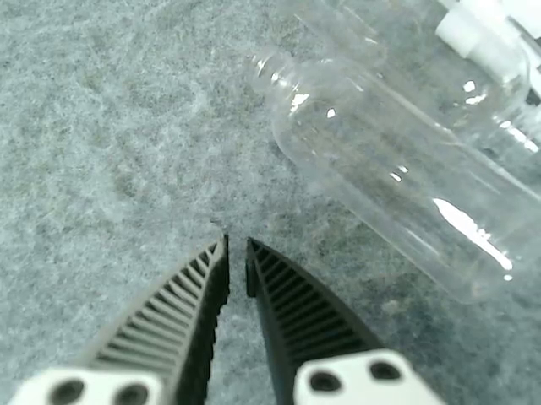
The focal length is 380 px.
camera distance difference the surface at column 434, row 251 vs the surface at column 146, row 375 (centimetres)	6.4
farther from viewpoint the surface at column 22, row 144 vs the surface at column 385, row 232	surface at column 22, row 144
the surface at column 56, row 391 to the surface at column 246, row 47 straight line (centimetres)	14.2
